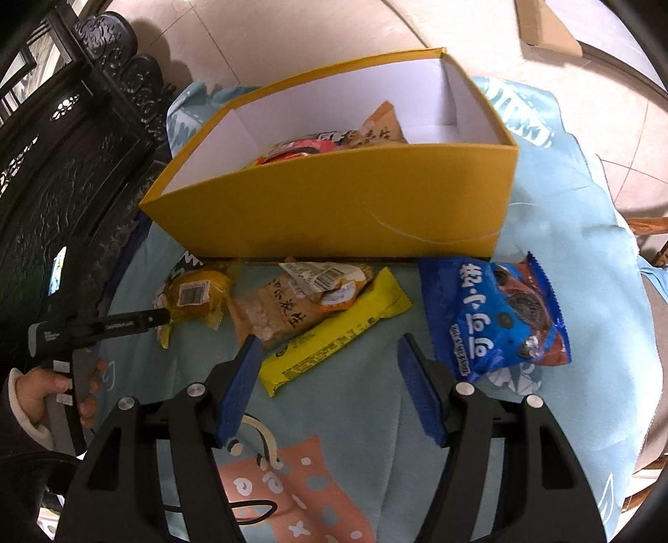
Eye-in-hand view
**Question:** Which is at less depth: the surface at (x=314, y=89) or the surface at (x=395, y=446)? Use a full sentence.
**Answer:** Comparing the surface at (x=314, y=89) with the surface at (x=395, y=446), the nearer to the camera is the surface at (x=395, y=446).

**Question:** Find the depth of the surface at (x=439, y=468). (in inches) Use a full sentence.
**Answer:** The surface at (x=439, y=468) lies at roughly 4.8 in from the camera.

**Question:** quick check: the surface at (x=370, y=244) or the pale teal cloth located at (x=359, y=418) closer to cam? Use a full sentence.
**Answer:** Between the surface at (x=370, y=244) and the pale teal cloth located at (x=359, y=418), the one that comes first in depth is the pale teal cloth located at (x=359, y=418).

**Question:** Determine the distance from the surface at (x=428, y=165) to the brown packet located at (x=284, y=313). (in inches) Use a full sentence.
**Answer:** Between the surface at (x=428, y=165) and the brown packet located at (x=284, y=313), the distance is 6.0 in.

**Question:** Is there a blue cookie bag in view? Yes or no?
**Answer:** yes

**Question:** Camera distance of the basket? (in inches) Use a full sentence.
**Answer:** No basket in view, so I can't say.

